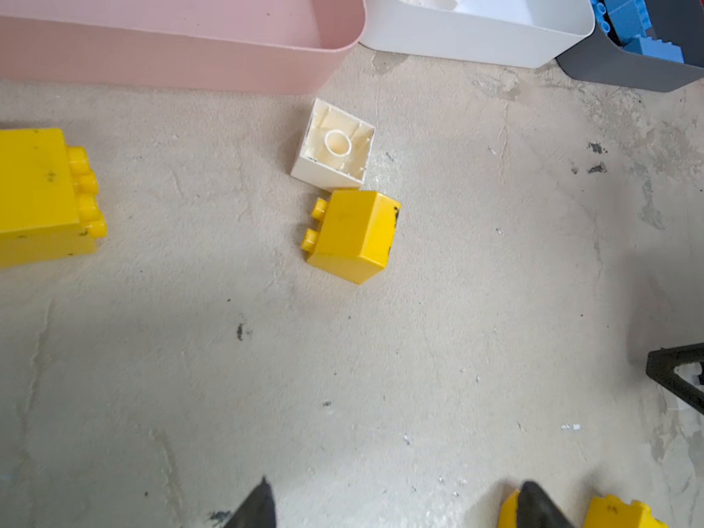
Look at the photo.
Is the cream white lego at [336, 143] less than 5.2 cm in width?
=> Yes
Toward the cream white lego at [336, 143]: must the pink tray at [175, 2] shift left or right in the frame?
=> Right
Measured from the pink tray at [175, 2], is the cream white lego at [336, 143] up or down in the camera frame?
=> Down
